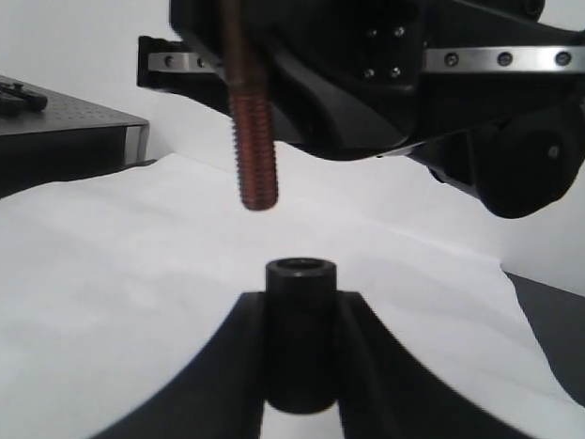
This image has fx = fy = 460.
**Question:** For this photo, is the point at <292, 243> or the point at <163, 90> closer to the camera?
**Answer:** point at <163, 90>

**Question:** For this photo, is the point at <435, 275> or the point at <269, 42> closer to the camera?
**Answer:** point at <269, 42>

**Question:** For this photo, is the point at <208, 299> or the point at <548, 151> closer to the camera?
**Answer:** point at <548, 151>

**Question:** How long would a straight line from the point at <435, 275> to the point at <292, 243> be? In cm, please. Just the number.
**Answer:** 19.0

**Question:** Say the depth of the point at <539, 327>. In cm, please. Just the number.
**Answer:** 53.7

